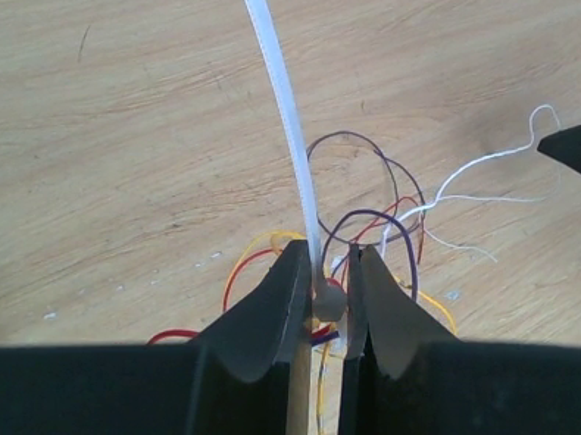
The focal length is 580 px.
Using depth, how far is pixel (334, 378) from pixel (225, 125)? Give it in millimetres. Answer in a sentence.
The segment joining pixel (334, 378) and pixel (225, 125) has a length of 246 millimeters.

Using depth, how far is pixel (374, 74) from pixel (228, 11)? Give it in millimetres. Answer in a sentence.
The segment joining pixel (374, 74) and pixel (228, 11) has a length of 165 millimeters.

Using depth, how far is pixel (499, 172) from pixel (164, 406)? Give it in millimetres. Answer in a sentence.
The segment joining pixel (499, 172) and pixel (164, 406) has a length of 613 millimeters.

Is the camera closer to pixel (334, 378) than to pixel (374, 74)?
yes

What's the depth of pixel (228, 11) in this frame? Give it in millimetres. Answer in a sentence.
From the viewpoint of this photo, pixel (228, 11) is 587 millimeters away.

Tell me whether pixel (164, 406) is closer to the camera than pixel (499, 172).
yes

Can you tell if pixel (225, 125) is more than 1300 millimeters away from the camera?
no

